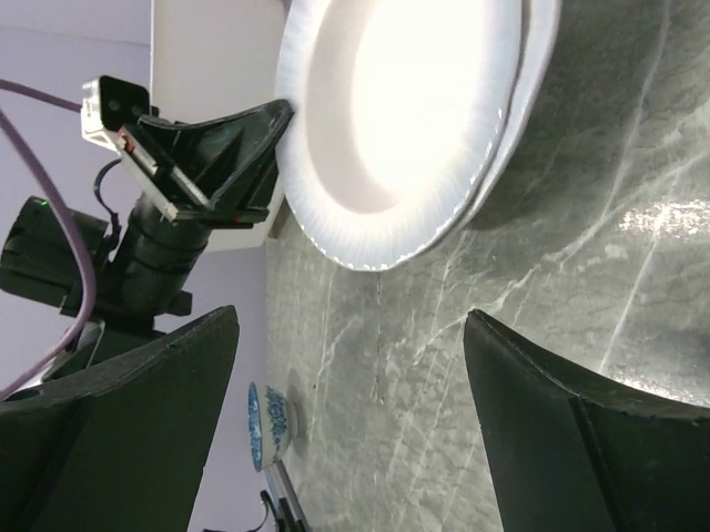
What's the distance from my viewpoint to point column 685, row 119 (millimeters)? 132 mm
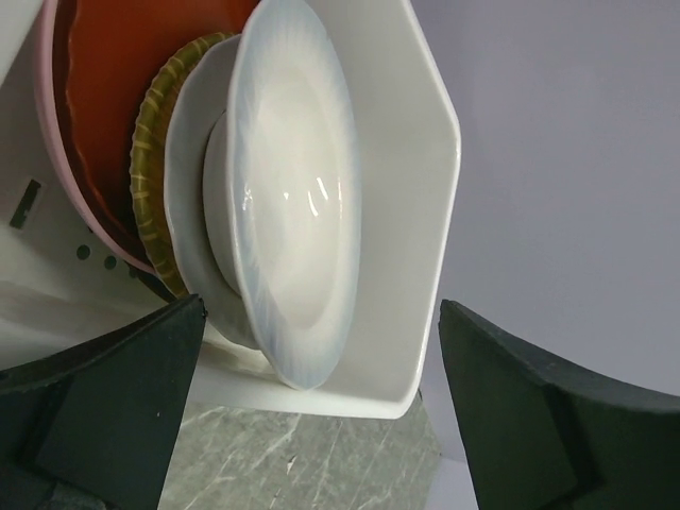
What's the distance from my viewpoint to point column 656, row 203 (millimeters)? 390 mm
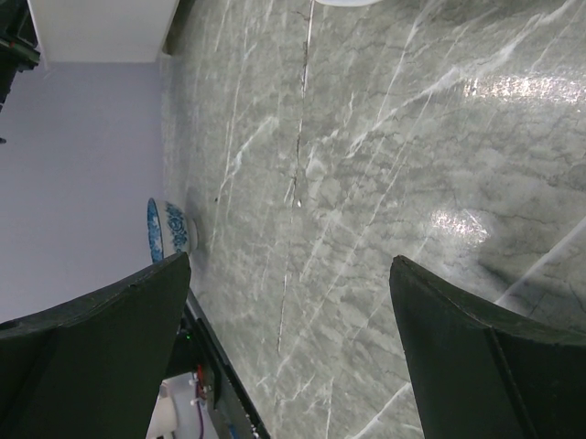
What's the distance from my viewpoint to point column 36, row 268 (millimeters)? 683 mm
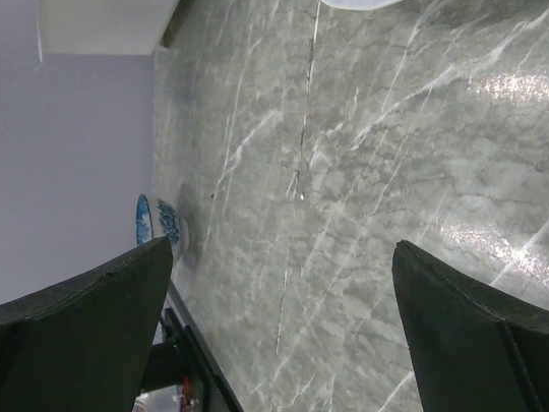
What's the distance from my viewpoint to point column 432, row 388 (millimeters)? 104 mm
